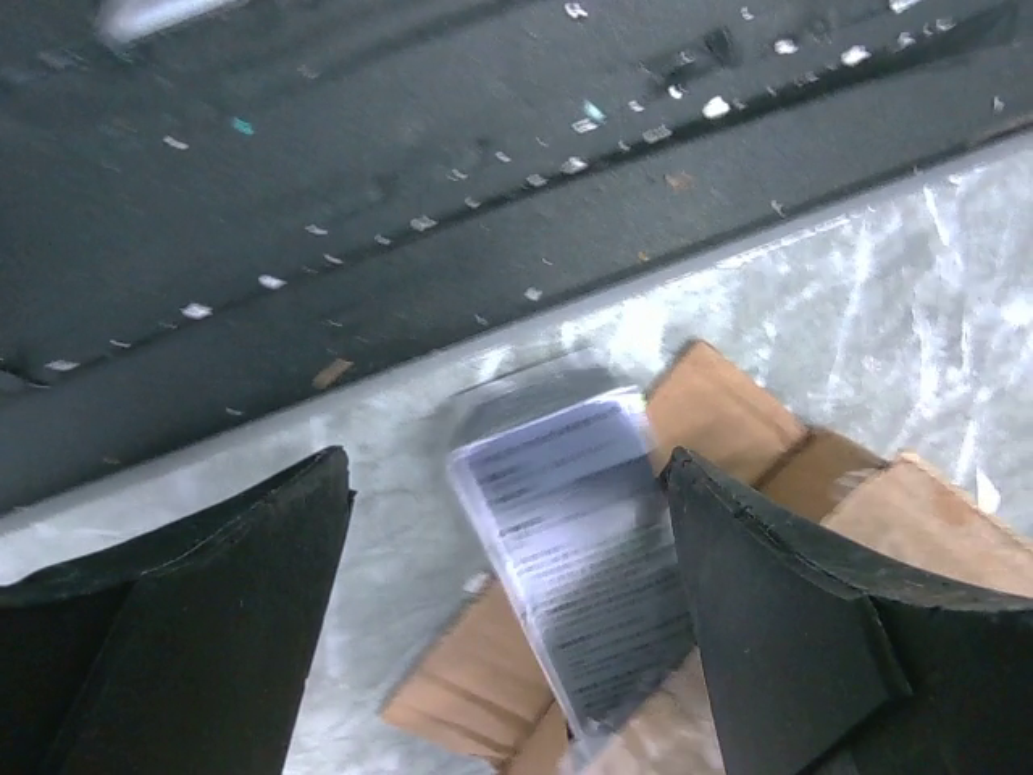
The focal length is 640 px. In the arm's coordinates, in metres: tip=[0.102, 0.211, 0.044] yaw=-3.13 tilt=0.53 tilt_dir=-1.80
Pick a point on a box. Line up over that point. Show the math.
Box: at (475, 695)
Going straight down, the gripper lands at: (506, 462)
Offset right in the picture ≈ -0.009 m
Offset up in the picture ≈ -0.110 m
Picture right, in the arm's axes = (cos(yaw), sin(yaw)) = (cos(-3.13), sin(-3.13)) = (-1.000, -0.012)
Picture up, in the arm's axes = (-sin(yaw), cos(yaw)) = (0.012, -1.000)
Move = offset right · picture right + offset up · picture up = -0.009 · (-1.000, -0.012) + (-0.110) · (0.012, -1.000) = (0.008, 0.110) m
Goal = tip + move = (0.102, 0.211) + (0.008, 0.110) = (0.110, 0.321) m
Length of the move = √(0.008² + 0.110²) = 0.110 m
Lined up before moving (within 0.02 m)? 0.110 ≥ 0.02, so no
